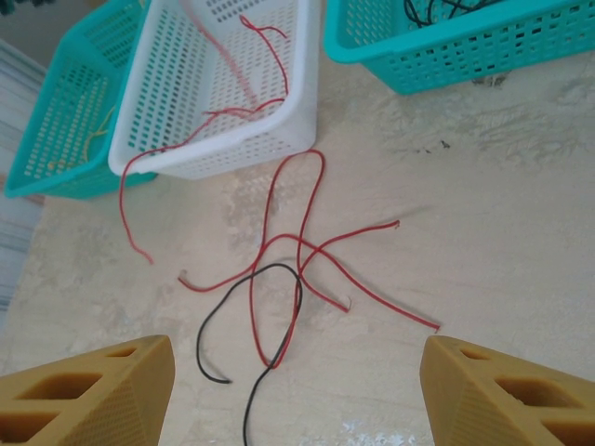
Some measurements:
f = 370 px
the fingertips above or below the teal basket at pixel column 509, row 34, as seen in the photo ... Below.
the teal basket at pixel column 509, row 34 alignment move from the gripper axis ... Right by 15.8 cm, then up by 7.5 cm.
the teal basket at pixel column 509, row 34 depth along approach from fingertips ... 24.3 cm.
